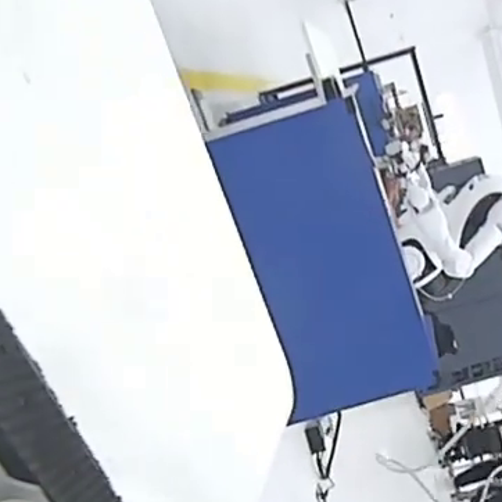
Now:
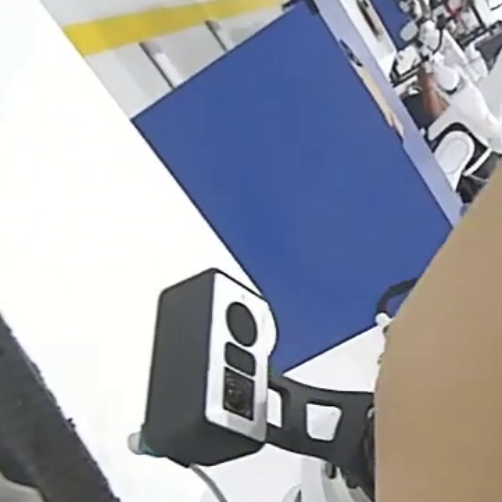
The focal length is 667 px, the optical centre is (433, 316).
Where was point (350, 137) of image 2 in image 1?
[349, 231]
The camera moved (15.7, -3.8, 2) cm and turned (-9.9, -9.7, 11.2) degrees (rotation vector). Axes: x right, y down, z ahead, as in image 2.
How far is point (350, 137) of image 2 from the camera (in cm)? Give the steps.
Match in image 1: (349, 231)
Lens distortion: small
With the camera's turn undone = (349, 231) rotated by (9.9, 9.7, -11.2) degrees = (434, 119)
Parallax in x = 434 - 350 = 84 px
Pixels from centre = 434 - 433 = 1 px
Depth = (focal length · move right - pixels from centre · move ahead) / parallax = (667 · 15.7 - 1 · 2) / 84 = (10471.9 - 2) / 84 = 10469.9 / 84 = 124.6 cm
